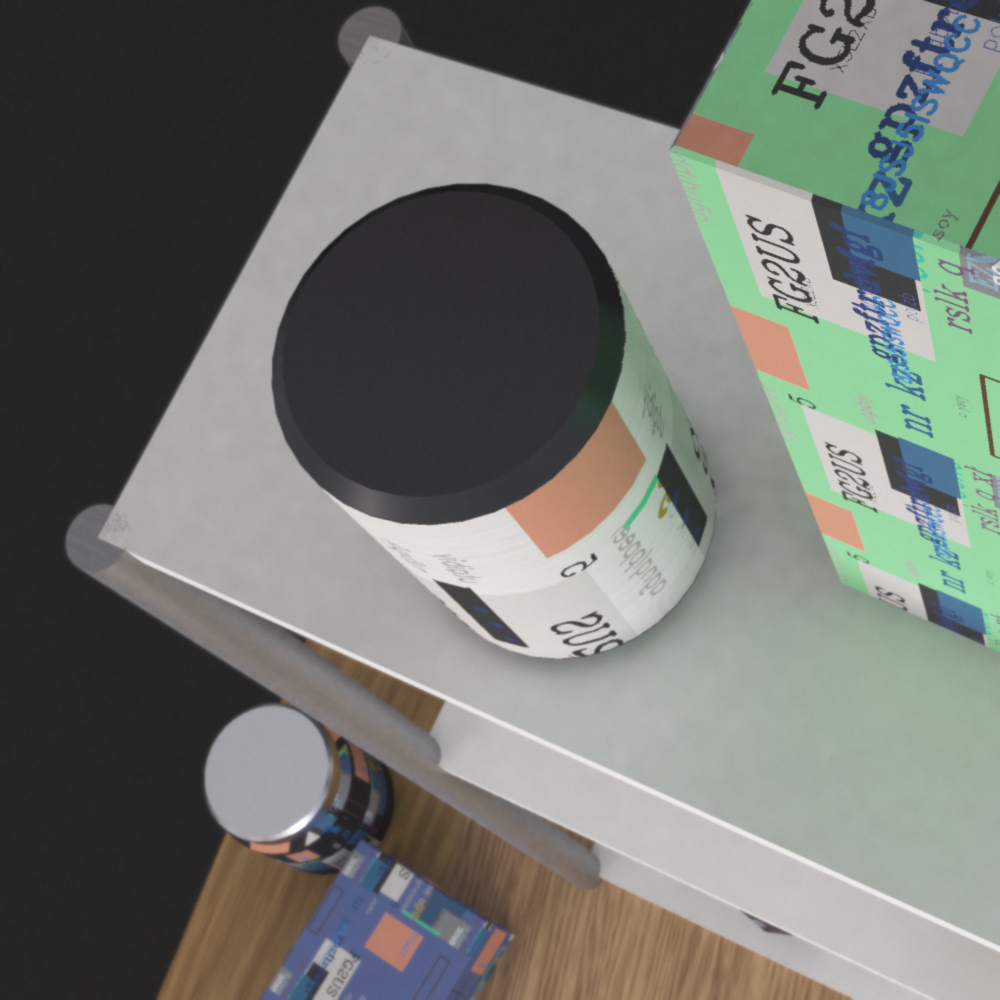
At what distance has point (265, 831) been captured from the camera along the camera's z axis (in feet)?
3.226

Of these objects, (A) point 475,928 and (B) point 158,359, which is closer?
(A) point 475,928

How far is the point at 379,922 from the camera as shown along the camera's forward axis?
100.2 centimetres

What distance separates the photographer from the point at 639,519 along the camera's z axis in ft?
1.372

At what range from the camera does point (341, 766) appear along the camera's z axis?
1001 mm

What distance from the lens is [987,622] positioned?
42.6 centimetres

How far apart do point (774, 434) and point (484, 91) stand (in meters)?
0.133

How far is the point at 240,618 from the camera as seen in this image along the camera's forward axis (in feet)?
1.927

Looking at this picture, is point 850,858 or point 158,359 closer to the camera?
point 850,858

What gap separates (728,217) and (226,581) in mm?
253

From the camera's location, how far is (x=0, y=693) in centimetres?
192.5

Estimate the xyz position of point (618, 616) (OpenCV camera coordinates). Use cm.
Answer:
(2.7, 2.7, 44.9)

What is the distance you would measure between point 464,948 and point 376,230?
2.133 ft

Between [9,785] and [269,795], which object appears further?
[9,785]

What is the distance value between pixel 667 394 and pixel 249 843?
25.05 inches

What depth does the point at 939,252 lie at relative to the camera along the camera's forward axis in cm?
26.0

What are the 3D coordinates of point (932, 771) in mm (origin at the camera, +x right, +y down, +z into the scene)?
(98, 61, 441)

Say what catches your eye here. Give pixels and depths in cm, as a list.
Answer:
- jar [296, 788]: 98.6 cm
